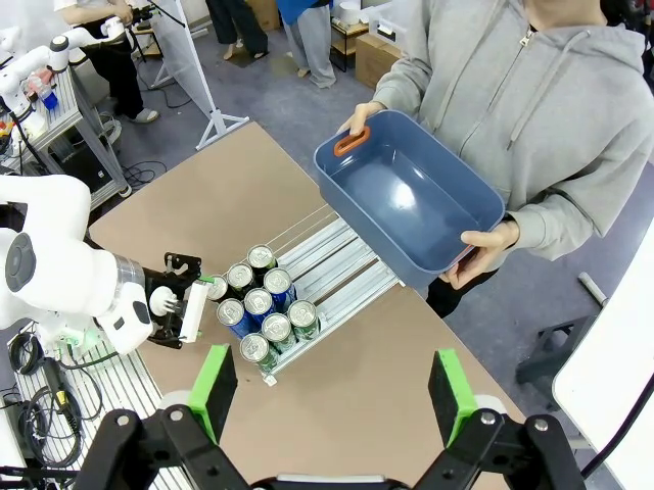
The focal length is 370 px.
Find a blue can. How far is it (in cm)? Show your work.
Location: (278, 283)
Edge pixels: (271, 295), (293, 283)
Size in pixels = sqrt((293 - 271)**2 + (295 - 283)**2) = 25 px
Real size ~ 4.5 cm
Distance = focal length * real size / size in pixels = 370 * 4.5 / 25 = 66.6 cm
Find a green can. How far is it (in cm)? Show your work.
Location: (302, 315)
Edge pixels: (291, 324), (317, 316)
Size in pixels = sqrt((317 - 291)**2 + (324 - 316)**2) = 27 px
Real size ~ 4.7 cm
Distance = focal length * real size / size in pixels = 370 * 4.7 / 27 = 64.4 cm
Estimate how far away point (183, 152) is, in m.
2.162
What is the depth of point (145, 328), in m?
0.406
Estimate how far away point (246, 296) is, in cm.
66.2
